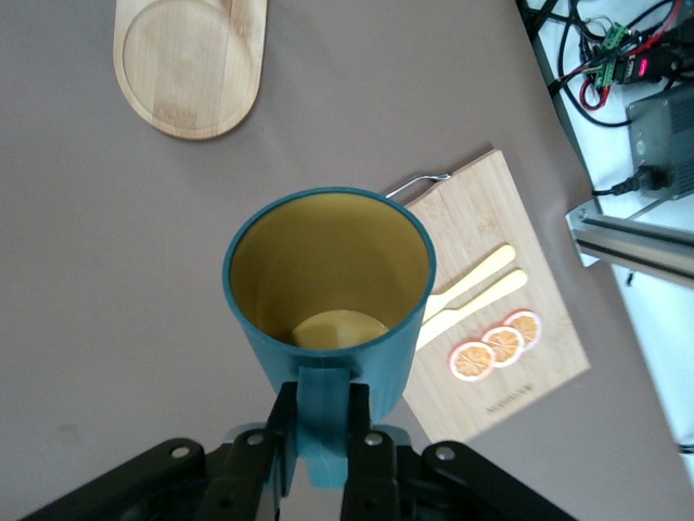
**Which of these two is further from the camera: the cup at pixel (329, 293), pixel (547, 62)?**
It's pixel (547, 62).

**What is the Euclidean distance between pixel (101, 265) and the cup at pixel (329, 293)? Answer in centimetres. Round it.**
It's about 35 cm.

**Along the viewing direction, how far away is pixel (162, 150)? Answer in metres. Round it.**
Depth: 0.43 m.

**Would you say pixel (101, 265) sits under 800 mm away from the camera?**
Yes.

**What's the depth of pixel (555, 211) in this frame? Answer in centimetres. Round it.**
Somewhere near 52 cm.

